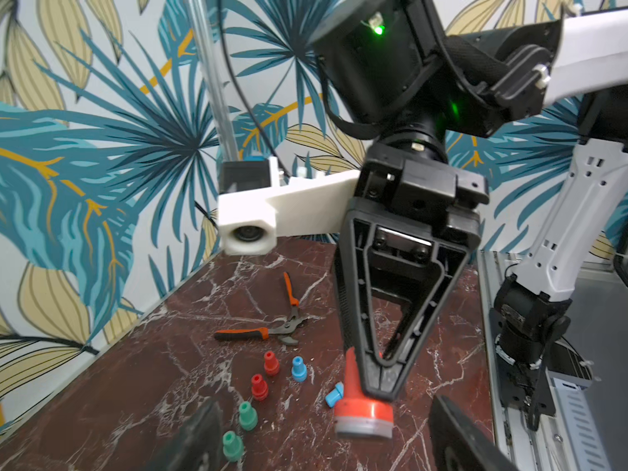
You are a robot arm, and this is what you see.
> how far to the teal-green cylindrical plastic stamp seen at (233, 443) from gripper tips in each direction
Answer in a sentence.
Relative to the gripper's fingertips, the teal-green cylindrical plastic stamp seen at (233, 443) is positioned 12.7 cm left, 30.8 cm down and 16.8 cm forward.
